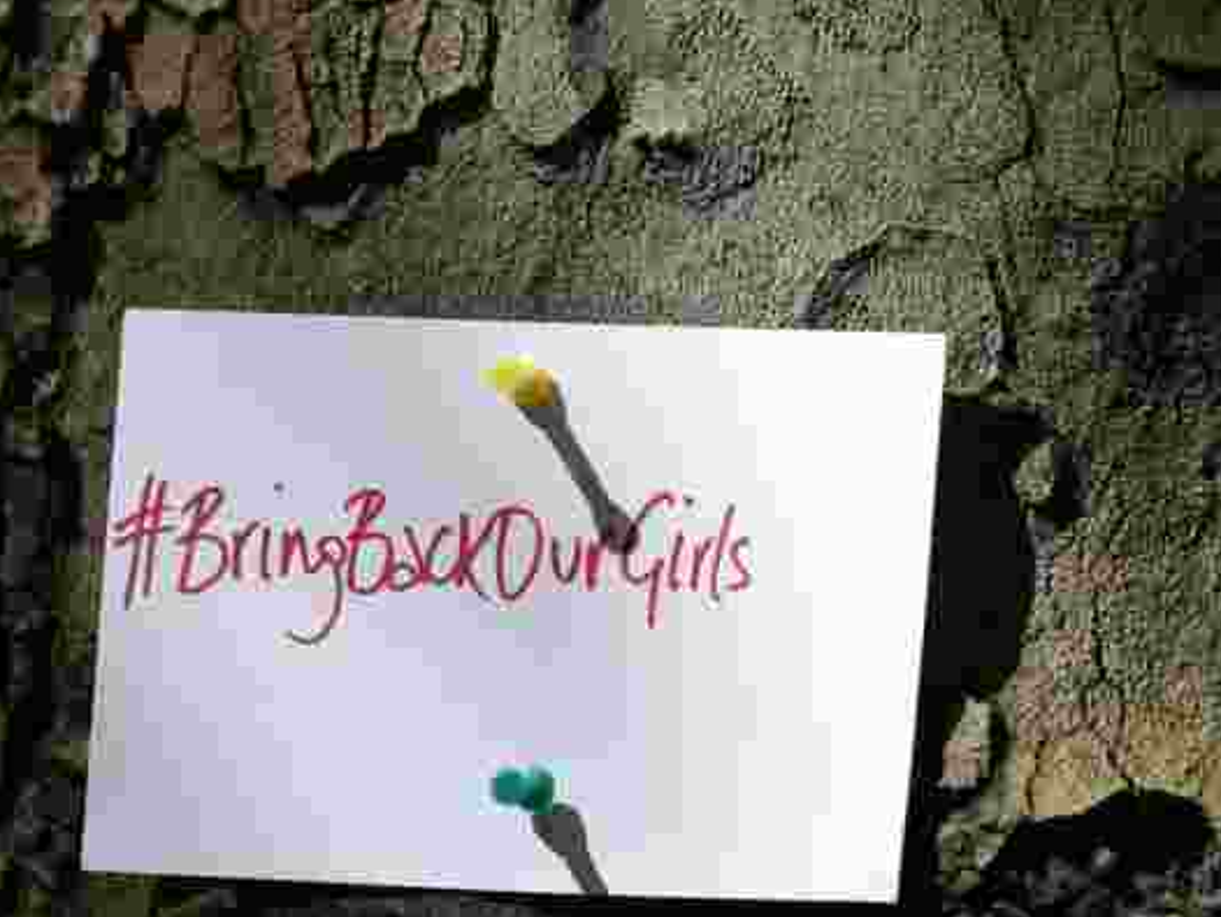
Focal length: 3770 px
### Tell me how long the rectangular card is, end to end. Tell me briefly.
My estimate is 14.8 cm.

